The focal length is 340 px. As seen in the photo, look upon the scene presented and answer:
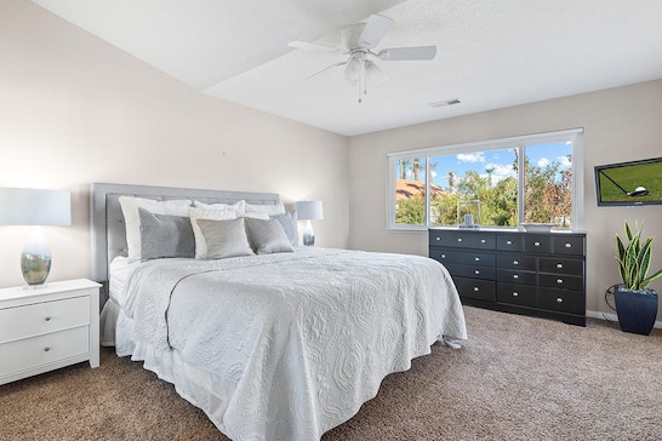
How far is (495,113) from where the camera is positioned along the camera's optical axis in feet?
14.1

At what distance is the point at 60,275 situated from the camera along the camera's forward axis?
9.30 ft

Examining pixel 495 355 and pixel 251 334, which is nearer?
pixel 251 334

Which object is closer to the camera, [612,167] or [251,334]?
[251,334]

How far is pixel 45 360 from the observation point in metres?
2.32

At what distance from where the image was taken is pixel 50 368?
7.66ft

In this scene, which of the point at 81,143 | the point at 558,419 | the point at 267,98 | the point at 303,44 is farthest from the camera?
the point at 267,98

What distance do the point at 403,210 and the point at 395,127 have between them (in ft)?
4.24

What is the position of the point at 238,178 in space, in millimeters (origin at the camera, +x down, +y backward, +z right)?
(-515, -4198, -1140)

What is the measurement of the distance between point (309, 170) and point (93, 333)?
11.1 ft

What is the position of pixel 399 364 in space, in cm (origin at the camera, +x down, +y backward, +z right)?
(91, -212, 43)

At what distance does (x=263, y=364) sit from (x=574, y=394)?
77.9 inches

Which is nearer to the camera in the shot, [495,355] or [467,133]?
[495,355]

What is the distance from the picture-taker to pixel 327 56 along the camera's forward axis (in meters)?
3.01

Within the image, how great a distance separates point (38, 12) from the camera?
2.74 metres

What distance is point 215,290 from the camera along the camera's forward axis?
5.99 feet

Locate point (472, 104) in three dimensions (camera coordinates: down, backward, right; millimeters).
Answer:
(-1427, -4124, 1744)

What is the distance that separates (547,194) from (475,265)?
123 centimetres

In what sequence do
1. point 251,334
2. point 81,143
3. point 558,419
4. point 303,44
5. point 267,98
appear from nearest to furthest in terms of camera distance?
point 251,334, point 558,419, point 303,44, point 81,143, point 267,98

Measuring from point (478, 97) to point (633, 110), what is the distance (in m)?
1.53

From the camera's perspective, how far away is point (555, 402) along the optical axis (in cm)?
198

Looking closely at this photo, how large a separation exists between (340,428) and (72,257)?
8.60 feet

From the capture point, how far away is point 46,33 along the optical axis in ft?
9.13
